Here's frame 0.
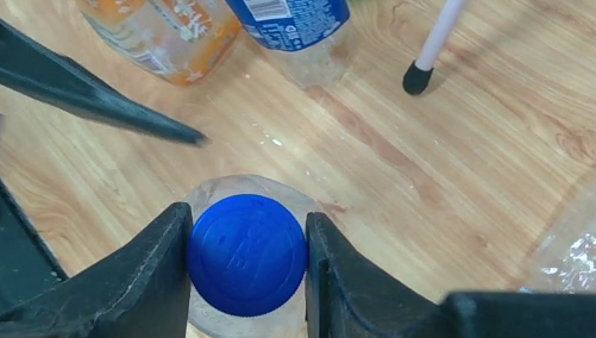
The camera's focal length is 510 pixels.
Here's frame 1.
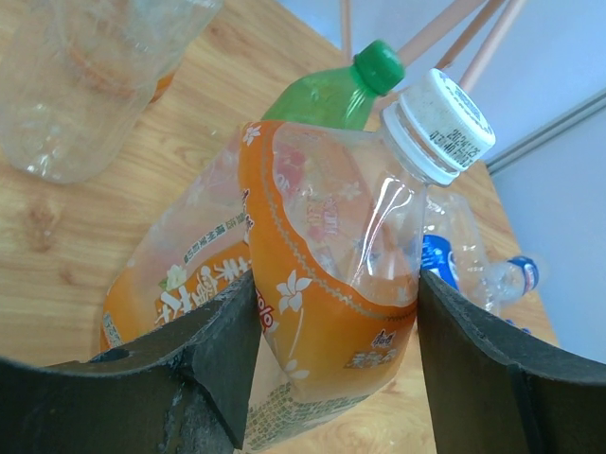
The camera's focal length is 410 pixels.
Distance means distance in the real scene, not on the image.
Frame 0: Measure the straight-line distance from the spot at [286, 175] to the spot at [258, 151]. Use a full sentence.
A string stretched from the spot at [286, 175] to the spot at [258, 151] would measure 1.3 in.

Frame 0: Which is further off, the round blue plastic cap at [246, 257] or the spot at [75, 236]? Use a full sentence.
Comparing how far the round blue plastic cap at [246, 257] and the spot at [75, 236] are from the camera, the farther is the spot at [75, 236].

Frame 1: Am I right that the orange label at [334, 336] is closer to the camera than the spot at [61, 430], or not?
No.

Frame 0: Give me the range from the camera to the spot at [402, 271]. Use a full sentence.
Measured from the camera, the spot at [402, 271] is 15.1 in away.

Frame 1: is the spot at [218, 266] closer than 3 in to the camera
No.

